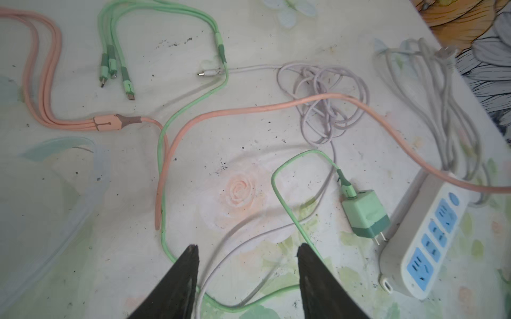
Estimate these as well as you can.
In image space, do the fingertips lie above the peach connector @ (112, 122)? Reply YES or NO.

NO

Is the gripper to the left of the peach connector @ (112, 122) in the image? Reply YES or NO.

NO

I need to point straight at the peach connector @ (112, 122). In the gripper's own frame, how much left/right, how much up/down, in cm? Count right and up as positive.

-14.1, 3.1

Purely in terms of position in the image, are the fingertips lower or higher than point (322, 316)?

higher

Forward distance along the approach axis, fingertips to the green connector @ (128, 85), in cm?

14.9

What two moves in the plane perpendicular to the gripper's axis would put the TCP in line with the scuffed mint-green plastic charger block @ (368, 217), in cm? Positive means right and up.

14.7, -7.5

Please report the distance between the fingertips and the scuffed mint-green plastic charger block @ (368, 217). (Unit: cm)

19.3

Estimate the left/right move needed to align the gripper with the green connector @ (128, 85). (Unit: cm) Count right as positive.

-13.1

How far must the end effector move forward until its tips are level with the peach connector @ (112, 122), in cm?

12.2

